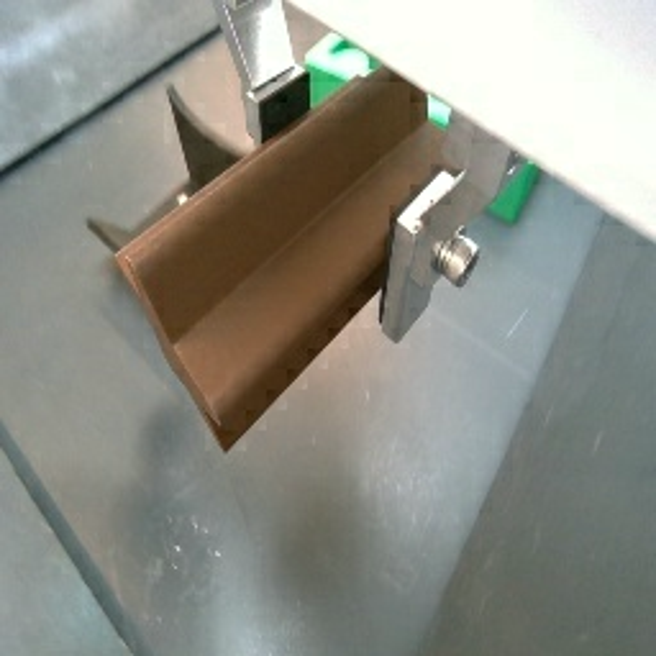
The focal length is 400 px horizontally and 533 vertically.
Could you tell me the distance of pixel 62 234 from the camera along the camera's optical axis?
0.367 m

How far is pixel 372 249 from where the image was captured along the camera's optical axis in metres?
0.121

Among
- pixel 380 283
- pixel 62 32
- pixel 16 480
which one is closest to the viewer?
pixel 380 283

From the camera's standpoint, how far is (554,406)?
0.241 m

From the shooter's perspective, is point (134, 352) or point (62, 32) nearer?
point (134, 352)

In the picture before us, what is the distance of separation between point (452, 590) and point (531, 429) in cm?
8.9

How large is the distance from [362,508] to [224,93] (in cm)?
39.4

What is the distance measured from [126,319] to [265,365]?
253 mm

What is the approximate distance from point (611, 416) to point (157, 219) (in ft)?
1.161

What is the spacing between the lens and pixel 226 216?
0.110 metres

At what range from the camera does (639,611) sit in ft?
0.482

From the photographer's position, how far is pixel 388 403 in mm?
272

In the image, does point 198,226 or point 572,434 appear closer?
point 198,226

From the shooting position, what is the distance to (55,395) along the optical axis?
0.941 feet

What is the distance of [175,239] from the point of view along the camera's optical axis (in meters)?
0.103

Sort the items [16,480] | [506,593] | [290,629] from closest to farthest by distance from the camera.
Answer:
[506,593] → [290,629] → [16,480]

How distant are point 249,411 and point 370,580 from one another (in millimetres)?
150

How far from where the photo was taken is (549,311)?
303 mm

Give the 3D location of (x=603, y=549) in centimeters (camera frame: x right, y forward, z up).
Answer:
(12.0, 16.9, -7.1)

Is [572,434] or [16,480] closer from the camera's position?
[572,434]

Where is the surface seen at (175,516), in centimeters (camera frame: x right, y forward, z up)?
(-8.9, 24.3, -8.7)

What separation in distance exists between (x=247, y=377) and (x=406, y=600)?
6.48 inches

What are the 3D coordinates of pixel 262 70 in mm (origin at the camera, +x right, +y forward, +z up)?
(-19, 128, 62)
